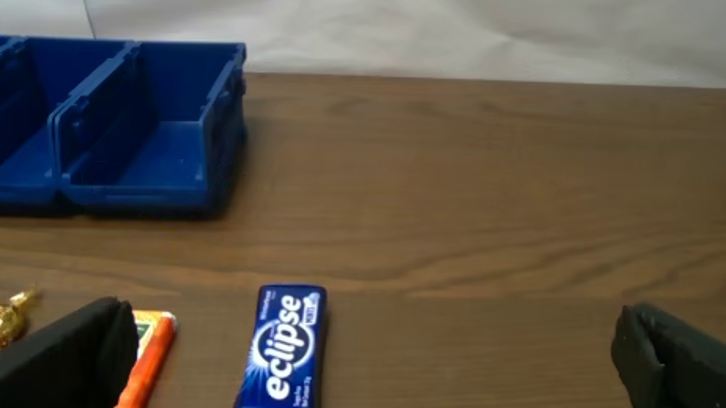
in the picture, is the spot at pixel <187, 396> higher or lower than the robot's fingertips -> lower
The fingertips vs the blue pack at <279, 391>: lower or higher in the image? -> higher
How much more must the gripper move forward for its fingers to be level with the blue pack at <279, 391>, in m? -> 0.081
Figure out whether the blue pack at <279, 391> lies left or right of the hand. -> left
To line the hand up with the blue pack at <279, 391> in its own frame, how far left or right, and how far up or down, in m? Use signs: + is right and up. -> (-0.048, -0.138)
